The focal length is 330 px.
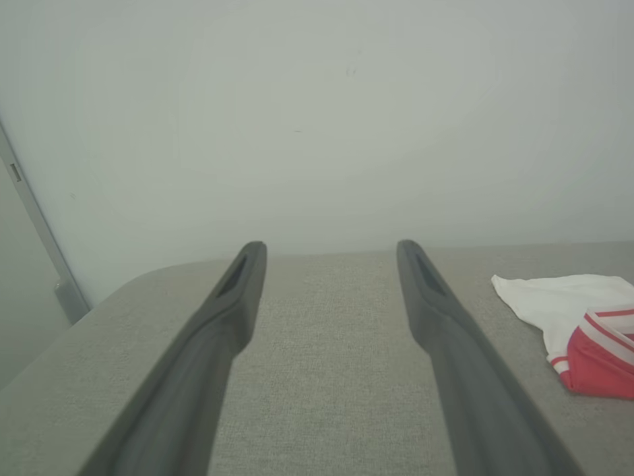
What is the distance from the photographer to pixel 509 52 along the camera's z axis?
19.56 inches

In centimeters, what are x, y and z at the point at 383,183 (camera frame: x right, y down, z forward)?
(12.6, -10.7, 62.4)

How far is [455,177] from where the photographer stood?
0.599 metres

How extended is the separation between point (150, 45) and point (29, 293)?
23.43 inches

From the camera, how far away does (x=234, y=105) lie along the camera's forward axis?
0.606 metres

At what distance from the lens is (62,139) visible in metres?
0.688

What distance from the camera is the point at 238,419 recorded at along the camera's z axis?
10.39 inches

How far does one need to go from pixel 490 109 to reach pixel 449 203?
7.14 inches

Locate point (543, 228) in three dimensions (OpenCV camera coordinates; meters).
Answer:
(0.451, -0.019, 0.618)

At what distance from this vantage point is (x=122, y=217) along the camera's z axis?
0.756 meters

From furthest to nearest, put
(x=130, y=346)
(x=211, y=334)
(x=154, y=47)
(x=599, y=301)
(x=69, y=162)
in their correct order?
(x=69, y=162)
(x=154, y=47)
(x=130, y=346)
(x=599, y=301)
(x=211, y=334)

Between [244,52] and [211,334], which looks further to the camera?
[244,52]

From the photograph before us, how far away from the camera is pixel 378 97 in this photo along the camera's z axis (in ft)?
1.838

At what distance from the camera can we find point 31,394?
336 mm

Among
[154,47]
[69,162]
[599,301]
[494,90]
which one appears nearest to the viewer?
[599,301]

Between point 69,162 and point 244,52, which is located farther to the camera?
point 69,162

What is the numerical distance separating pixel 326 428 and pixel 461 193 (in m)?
0.508

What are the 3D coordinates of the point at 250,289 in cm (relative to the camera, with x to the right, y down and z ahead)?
(-1.7, 1.4, 8.9)

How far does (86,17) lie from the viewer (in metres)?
0.574

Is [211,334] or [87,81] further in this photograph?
[87,81]

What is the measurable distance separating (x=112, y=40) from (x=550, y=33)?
745 millimetres

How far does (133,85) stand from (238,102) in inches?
7.82

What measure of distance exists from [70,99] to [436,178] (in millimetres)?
720
